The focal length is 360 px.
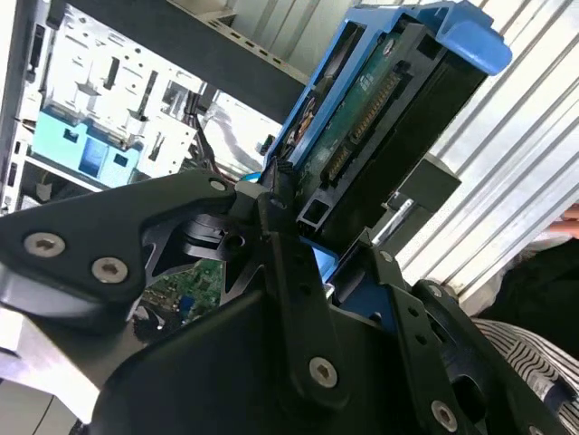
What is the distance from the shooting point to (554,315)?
2.435 ft

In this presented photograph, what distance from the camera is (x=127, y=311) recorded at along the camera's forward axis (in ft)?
0.215

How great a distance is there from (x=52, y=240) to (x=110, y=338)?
0.021m

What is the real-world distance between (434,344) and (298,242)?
1.66 inches

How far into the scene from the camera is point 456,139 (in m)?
0.468

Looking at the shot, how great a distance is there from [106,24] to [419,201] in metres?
0.281

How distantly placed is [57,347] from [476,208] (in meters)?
0.559

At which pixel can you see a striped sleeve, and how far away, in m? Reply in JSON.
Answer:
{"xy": [530, 359], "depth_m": 0.789}

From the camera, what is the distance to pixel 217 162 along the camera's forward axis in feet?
1.609

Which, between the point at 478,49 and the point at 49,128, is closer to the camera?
the point at 478,49

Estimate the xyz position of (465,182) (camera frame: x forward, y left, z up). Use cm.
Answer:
(50.0, -24.9, 4.7)

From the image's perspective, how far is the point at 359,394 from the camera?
70 mm

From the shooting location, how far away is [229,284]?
0.107 metres

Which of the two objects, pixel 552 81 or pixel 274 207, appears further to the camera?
pixel 552 81

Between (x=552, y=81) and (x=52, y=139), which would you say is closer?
(x=52, y=139)

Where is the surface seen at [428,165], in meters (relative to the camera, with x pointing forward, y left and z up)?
(0.300, -0.118, 0.042)

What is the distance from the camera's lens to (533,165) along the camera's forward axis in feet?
1.587

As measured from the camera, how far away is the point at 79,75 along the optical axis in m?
0.277
